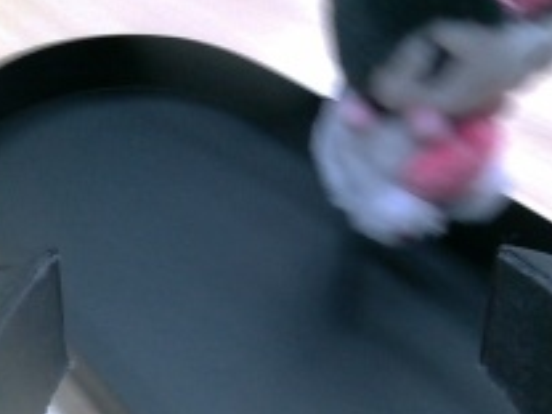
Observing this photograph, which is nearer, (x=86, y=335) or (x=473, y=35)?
(x=473, y=35)

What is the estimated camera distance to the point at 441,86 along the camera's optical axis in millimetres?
168

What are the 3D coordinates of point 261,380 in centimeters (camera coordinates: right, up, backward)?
(-0.5, -5.5, -18.0)

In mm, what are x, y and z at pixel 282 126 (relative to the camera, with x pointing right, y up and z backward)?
(3, 38, -276)

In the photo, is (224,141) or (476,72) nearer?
(476,72)

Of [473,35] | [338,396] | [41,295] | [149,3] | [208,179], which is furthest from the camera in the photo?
[149,3]

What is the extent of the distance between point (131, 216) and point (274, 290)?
67 millimetres

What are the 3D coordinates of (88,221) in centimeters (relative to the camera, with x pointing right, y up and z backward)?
(-7.4, -0.6, -22.3)

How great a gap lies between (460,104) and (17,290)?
5.25 inches

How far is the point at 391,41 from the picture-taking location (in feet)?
0.537

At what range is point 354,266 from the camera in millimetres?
222

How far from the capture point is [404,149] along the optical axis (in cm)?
17.9

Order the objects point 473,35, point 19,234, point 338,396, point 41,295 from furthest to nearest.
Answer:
1. point 19,234
2. point 338,396
3. point 473,35
4. point 41,295

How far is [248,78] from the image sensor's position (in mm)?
277

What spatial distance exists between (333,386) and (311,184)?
3.96 inches

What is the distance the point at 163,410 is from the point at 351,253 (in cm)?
9.7

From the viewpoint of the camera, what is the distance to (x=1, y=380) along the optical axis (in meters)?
0.070

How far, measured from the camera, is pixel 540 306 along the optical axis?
0.083 meters

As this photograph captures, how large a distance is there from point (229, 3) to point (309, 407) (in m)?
0.310

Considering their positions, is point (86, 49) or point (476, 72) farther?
point (86, 49)

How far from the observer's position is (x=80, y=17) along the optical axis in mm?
363

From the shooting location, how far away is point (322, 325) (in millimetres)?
200
